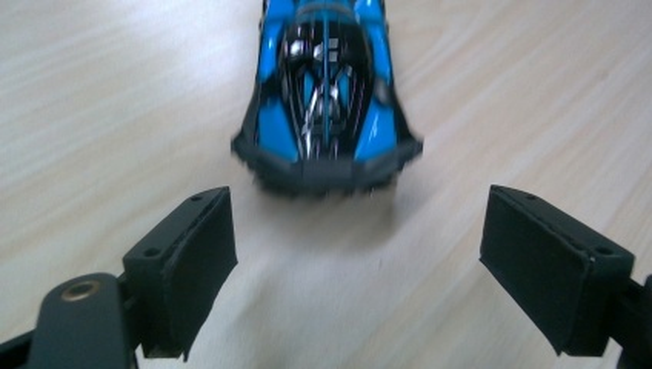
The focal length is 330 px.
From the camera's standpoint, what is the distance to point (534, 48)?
0.681ft

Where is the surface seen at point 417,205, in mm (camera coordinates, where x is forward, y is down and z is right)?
(149, 9, 41)

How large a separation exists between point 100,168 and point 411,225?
14.5cm

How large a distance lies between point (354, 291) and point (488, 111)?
122mm

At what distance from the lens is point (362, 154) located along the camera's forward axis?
12.5cm

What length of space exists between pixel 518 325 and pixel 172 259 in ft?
0.409

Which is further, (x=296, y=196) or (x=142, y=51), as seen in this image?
(x=142, y=51)

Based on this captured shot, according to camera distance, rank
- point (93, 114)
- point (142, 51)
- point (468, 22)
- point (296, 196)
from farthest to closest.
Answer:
1. point (468, 22)
2. point (142, 51)
3. point (93, 114)
4. point (296, 196)

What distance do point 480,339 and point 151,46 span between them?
228 mm

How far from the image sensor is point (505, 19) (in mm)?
222

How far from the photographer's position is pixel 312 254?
0.137 meters

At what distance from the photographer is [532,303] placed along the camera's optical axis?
3.05 inches

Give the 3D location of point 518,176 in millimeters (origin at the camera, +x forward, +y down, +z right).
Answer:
(159, -4, 92)

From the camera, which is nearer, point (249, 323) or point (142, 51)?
point (249, 323)

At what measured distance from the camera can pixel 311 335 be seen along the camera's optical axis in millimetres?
121

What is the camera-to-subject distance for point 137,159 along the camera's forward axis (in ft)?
0.521

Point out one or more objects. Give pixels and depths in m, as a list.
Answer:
- toy car (326, 93): 0.137 m

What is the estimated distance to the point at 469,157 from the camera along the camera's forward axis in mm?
164
